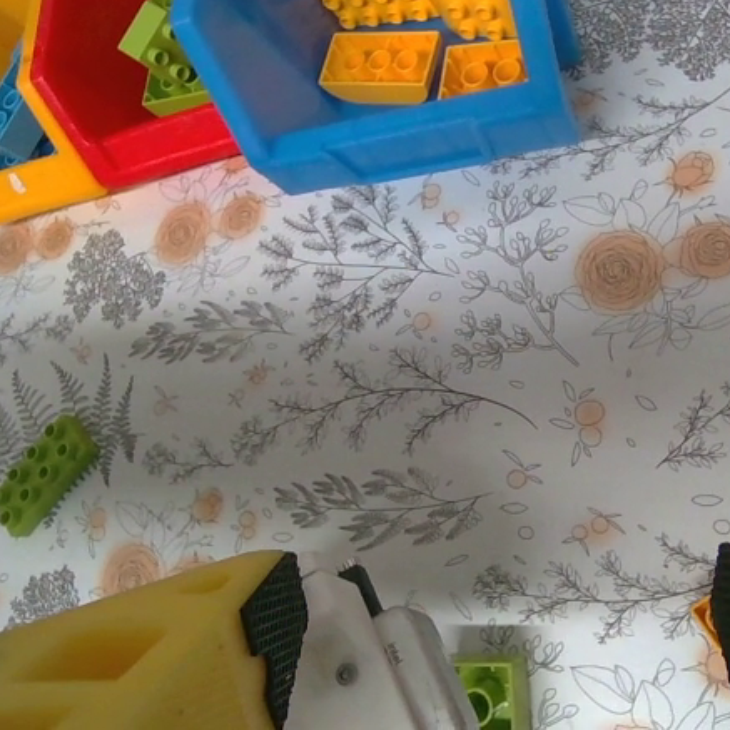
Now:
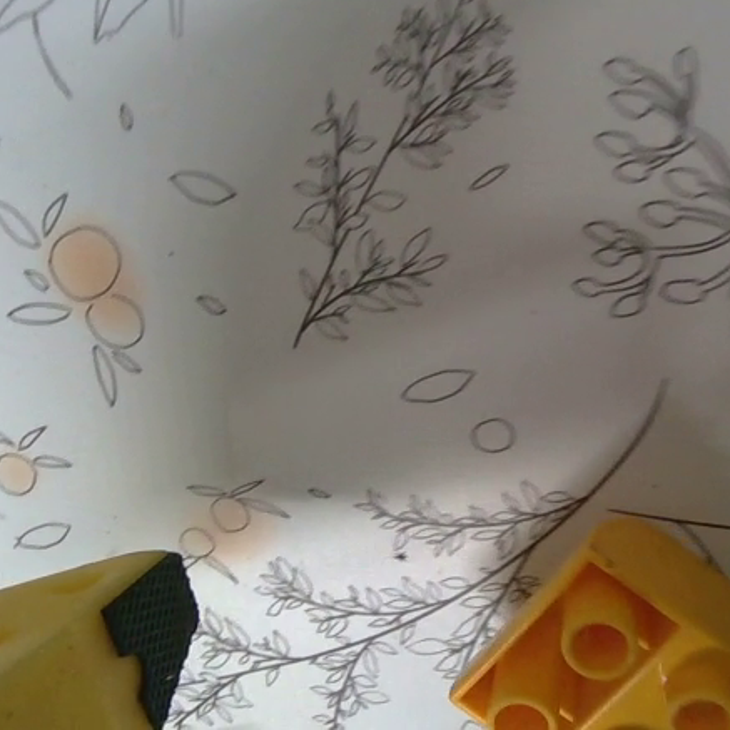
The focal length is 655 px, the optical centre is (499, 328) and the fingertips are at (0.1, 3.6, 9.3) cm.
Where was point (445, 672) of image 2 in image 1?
[665, 629]
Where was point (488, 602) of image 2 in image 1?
[695, 598]
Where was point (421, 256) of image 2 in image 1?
[717, 451]
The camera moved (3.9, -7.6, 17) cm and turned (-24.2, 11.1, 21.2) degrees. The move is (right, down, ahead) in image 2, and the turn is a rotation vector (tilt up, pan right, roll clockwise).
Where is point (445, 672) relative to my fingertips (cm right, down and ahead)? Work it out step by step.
Match in image 1: (665, 629)
Lens distortion: small
Without the rotation = (665, 629) rotated by (24.2, -11.1, -21.2) degrees = (566, 286)
Parallax in y = 286 - 672 = -386 px
Pixels from centre = 286 - 328 = -42 px
Depth = (focal length × move down - pixels from centre × move ahead) / parallax = (655 × (-7.6) - (-42) × 17) / (-386) = (-4978 - (-714)) / (-386) = -4264 / (-386) = 11.0 cm
Right of the camera = (x - centre x) × depth / focal length = (445 - 499) × 11.0 / 655 = -0.9 cm
Down from the camera = (y - centre y) × depth / focal length = (672 - 328) × 11.0 / 655 = 5.8 cm
Offset = (right, down, depth) - fingertips = (-0.9, 5.8, 11.0) - (0.1, 3.6, 9.3) = (-1.0, 2.2, 1.7) cm
Is that point where the fingertips would close? no
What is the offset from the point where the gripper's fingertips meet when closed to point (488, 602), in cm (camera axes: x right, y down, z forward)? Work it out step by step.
Match in image 1: (695, 598)
Lens distortion: small
Without the rotation = (695, 598) rotated by (24.2, -11.1, -21.2) degrees = (584, 251)
Parallax in y = 251 - 602 = -351 px
Pixels from centre = 251 - 328 = -77 px
Depth = (focal length × move down - pixels from centre × move ahead) / parallax = (655 × (-7.6) - (-77) × 17) / (-351) = (-4978 - (-1309)) / (-351) = -3669 / (-351) = 10.5 cm
Right of the camera = (x - centre x) × depth / focal length = (488 - 499) × 10.5 / 655 = -0.2 cm
Down from the camera = (y - centre y) × depth / focal length = (602 - 328) × 10.5 / 655 = 4.4 cm
Offset = (right, down, depth) - fingertips = (-0.2, 4.4, 10.5) - (0.1, 3.6, 9.3) = (-0.3, 0.8, 1.2) cm
Is that point where the fingertips would close? maybe
